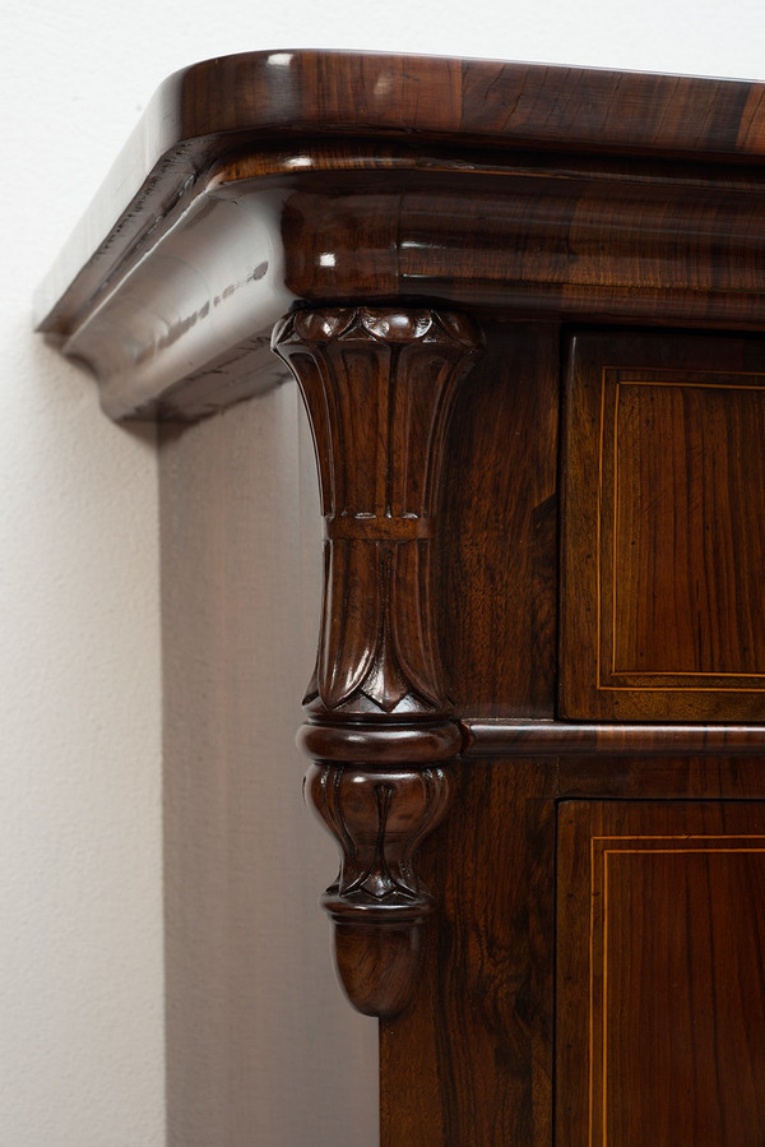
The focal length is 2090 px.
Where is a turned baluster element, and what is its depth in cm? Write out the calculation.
Location: (380, 623)
Edge pixels: (380, 311), (385, 1016)
Size in the image = √((385 − 380)² + (1016 − 311)²) = 705 px
Actual size ≈ 27.0 cm
Depth = focal length × actual size / size in the image = 2090 × 27.0 / 705 = 80.0 cm
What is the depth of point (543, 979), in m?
0.843
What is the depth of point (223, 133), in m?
0.757
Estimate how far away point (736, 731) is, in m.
0.845
